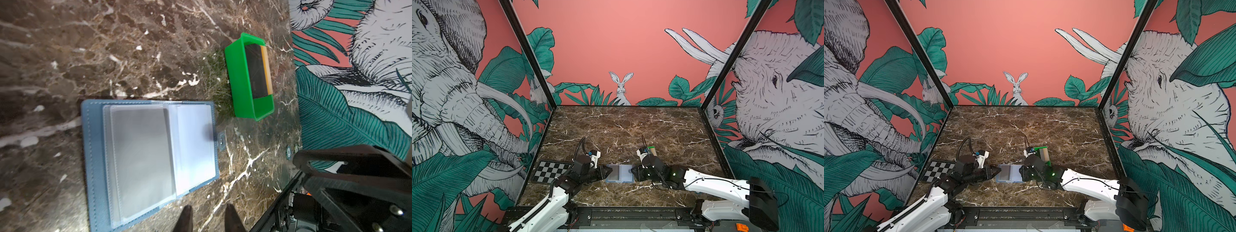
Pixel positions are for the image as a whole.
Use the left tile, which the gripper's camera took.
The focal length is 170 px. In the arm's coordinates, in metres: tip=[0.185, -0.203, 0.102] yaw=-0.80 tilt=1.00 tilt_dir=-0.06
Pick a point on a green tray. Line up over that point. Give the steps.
Green tray: at (247, 77)
Spot straight below the gripper: (133, 189)
Offset right in the picture ≈ 0.152 m
Offset up in the picture ≈ 0.131 m
Picture right, in the arm's axes = (cos(yaw), sin(yaw)) = (cos(-0.80), sin(-0.80)) = (0.697, -0.717)
Picture up, in the arm's axes = (-sin(yaw), cos(yaw)) = (0.717, 0.697)
Move = offset right × picture right + offset up × picture up = 0.152 × (0.697, -0.717) + 0.131 × (0.717, 0.697) = (0.200, -0.018) m
Goal = tip + move = (0.185, -0.203) + (0.200, -0.018) = (0.385, -0.221) m
Distance to move = √(0.200² + (-0.018)²) = 0.201 m
Lined up already (within 0.02 m)? 0.201 ≥ 0.02, so no
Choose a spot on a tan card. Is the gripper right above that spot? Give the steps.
Tan card: at (266, 68)
Spot straight below the gripper: (133, 189)
Offset right in the picture ≈ 0.223 m
Offset up in the picture ≈ 0.165 m
Picture right, in the arm's axes = (cos(yaw), sin(yaw)) = (cos(-0.80), sin(-0.80)) = (0.697, -0.717)
Picture up, in the arm's axes = (-sin(yaw), cos(yaw)) = (0.717, 0.697)
Move = offset right × picture right + offset up × picture up = 0.223 × (0.697, -0.717) + 0.165 × (0.717, 0.697) = (0.274, -0.045) m
Goal = tip + move = (0.185, -0.203) + (0.274, -0.045) = (0.459, -0.248) m
Distance to move = √(0.274² + (-0.045)²) = 0.278 m
Lined up (within 0.02 m)? 0.278 ≥ 0.02, so no
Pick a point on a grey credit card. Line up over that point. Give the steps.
Grey credit card: at (141, 159)
Spot straight below the gripper: (133, 189)
Offset right in the picture ≈ 0.006 m
Offset up in the picture ≈ 0.023 m
Picture right, in the arm's axes = (cos(yaw), sin(yaw)) = (cos(-0.80), sin(-0.80)) = (0.697, -0.717)
Picture up, in the arm's axes = (-sin(yaw), cos(yaw)) = (0.717, 0.697)
Move = offset right × picture right + offset up × picture up = 0.006 × (0.697, -0.717) + 0.023 × (0.717, 0.697) = (0.021, 0.012) m
Goal = tip + move = (0.185, -0.203) + (0.021, 0.012) = (0.206, -0.191) m
Distance to move = √(0.021² + 0.012²) = 0.024 m
Lined up already (within 0.02 m)? 0.024 ≥ 0.02, so no
